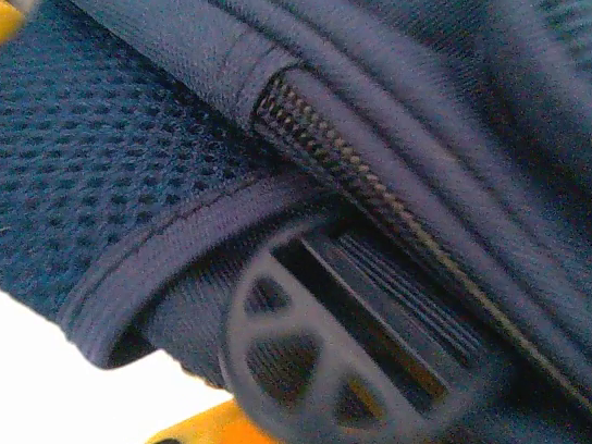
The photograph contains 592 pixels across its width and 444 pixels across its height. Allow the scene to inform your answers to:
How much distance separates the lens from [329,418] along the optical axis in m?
0.059

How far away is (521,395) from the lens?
0.070 m

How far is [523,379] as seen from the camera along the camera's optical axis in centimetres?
7.1

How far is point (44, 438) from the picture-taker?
0.176 metres

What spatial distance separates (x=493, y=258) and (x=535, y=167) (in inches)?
0.73

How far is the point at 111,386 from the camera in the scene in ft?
0.554

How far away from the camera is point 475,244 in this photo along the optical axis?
71 mm

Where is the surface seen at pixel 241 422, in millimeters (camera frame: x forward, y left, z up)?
(71, 9, -33)

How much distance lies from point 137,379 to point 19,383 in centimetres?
6.7

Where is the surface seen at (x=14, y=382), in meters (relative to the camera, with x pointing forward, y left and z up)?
(0.192, 0.124, -0.071)

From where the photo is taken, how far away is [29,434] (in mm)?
179

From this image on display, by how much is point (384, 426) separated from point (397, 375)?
0.040ft

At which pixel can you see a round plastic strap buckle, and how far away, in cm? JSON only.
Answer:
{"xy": [323, 370], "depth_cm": 6.4}

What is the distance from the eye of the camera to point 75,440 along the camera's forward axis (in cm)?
16.9

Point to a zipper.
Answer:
[334, 152]

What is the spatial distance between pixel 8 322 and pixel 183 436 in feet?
0.598
